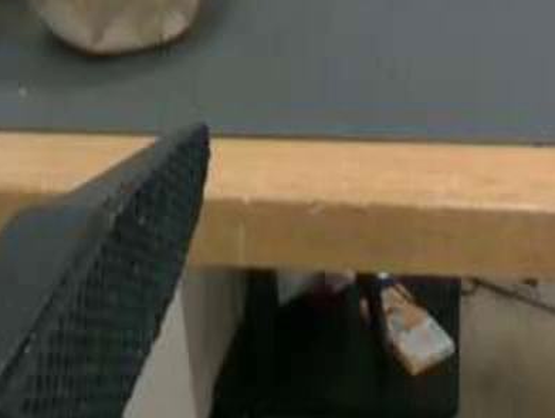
* **the surface at [271, 356] observed depth (inches):** 48.8
* **the surface at [280, 57] camera range (inches):** 13.0
* **lens-to-surface at [552, 390] distance (inches):** 48.0
* **the surface at [487, 14] behind the surface at [19, 334] (depth) (inches):** 10.8
* **depth margin the surface at [361, 341] over the surface at [508, 40] (inches):** 37.3
* **est. distance the surface at [19, 334] to the surface at [271, 356] (inches):** 46.2
